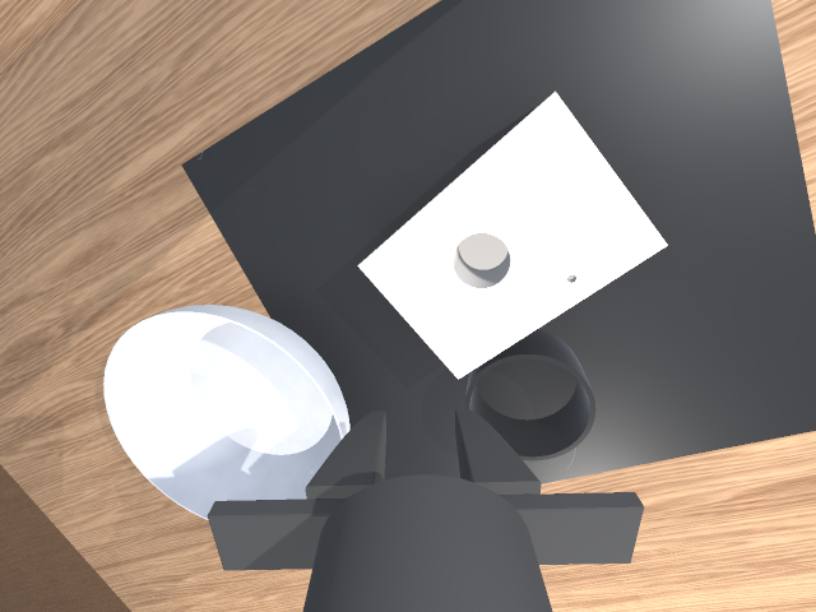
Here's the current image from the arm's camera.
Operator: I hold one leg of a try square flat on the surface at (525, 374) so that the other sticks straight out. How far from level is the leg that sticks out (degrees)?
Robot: Approx. 90°.
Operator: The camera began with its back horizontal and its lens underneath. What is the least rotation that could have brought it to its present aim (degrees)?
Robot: Approx. 24°.
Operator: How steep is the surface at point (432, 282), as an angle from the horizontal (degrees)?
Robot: Approx. 0°.
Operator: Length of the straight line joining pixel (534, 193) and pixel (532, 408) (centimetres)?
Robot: Approx. 17 centimetres.
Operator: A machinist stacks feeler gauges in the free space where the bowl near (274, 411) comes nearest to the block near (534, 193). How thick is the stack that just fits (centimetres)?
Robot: Approx. 7 centimetres.
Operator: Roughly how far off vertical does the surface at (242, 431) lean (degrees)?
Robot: Approx. 90°.
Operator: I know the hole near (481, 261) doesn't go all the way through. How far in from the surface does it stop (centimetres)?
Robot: Approx. 4 centimetres.
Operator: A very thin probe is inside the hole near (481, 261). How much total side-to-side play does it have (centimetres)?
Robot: Approx. 3 centimetres.
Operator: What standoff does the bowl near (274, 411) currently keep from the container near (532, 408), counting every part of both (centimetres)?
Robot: Approx. 8 centimetres.
